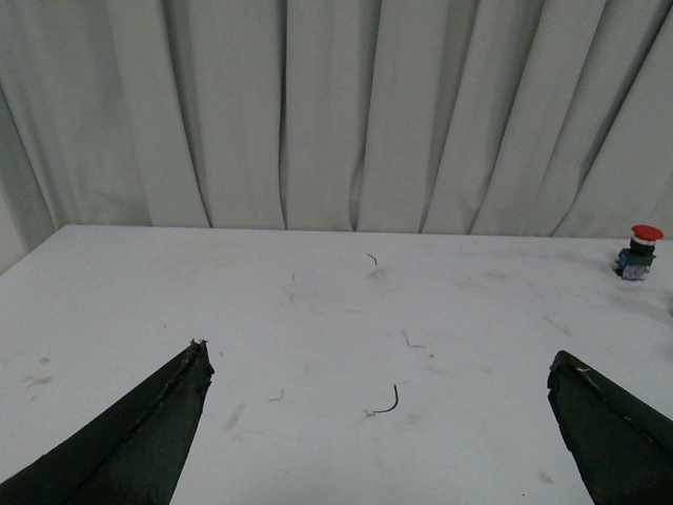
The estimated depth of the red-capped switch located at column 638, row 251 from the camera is 58.9 centimeters.
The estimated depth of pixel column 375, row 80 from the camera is 55.2 centimeters.
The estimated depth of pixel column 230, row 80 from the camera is 55.1 centimeters.
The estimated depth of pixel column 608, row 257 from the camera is 66.6 centimeters.
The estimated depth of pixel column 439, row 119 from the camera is 59.1 centimeters.
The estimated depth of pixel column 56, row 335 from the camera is 46.9 centimeters.
